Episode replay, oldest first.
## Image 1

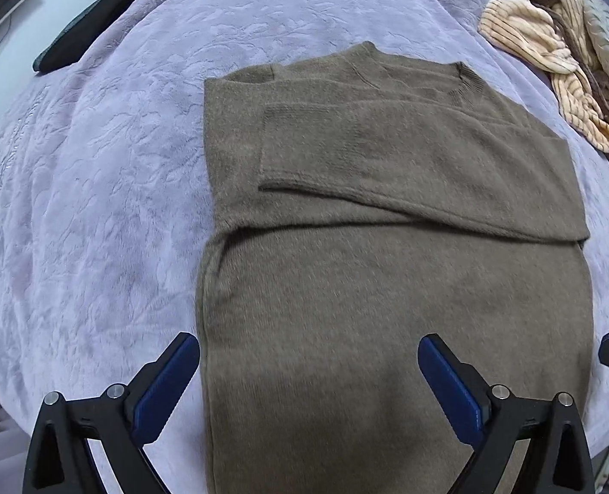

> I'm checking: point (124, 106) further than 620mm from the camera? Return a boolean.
False
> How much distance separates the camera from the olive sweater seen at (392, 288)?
Looks like 180mm.
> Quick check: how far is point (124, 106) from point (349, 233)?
It's about 322mm.
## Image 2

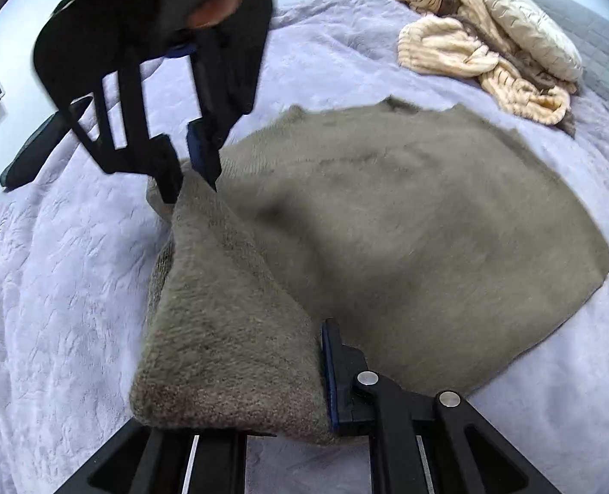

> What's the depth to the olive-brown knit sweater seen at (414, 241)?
Approximately 172mm.
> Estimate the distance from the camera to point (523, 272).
Roughly 162mm.
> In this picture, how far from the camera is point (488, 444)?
42mm or so.
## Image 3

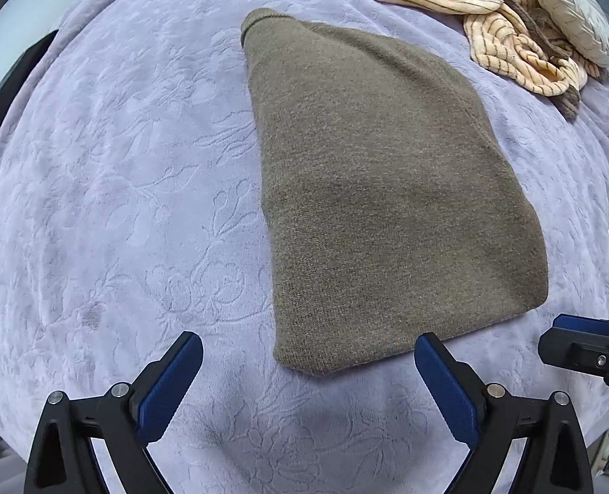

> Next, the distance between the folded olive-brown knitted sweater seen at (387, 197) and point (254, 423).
Somewhere around 170mm.
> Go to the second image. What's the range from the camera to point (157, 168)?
The camera is 102mm from point (157, 168).
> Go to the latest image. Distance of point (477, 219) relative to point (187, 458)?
It comes to 276mm.
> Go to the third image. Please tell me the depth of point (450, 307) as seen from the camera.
That's 149mm.
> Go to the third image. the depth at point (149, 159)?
191mm from the camera.
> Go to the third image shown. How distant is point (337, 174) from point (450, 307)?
Just about 110mm.
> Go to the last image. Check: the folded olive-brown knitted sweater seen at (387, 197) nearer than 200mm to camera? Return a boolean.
True
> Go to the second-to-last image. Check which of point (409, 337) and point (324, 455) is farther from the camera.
My answer is point (409, 337).
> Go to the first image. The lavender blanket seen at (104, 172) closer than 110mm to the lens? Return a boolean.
False
